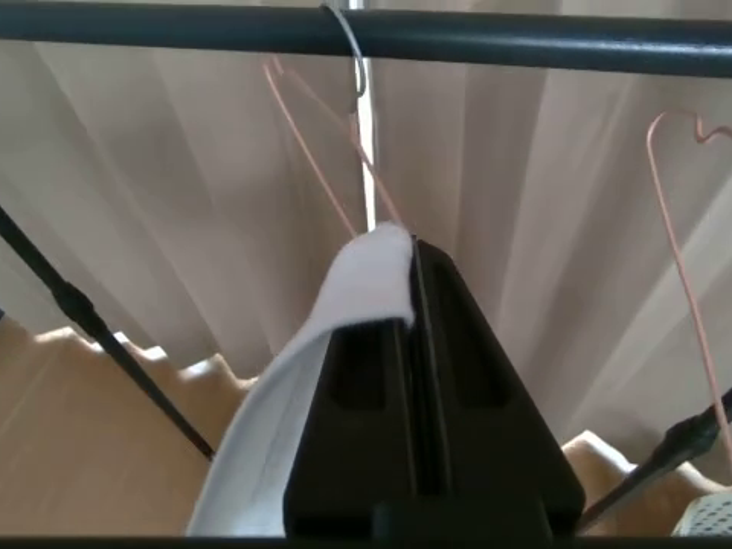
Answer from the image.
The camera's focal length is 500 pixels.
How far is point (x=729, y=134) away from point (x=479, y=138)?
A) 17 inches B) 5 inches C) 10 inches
C)
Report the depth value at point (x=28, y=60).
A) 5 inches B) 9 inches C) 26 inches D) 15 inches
C)
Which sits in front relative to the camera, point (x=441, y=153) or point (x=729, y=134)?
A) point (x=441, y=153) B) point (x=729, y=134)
B)
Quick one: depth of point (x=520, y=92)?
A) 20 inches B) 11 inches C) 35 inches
A)
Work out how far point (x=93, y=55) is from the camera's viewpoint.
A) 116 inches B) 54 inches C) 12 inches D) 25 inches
D)
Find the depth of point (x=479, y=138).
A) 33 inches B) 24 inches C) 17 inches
B)
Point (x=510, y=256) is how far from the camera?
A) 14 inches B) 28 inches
B)
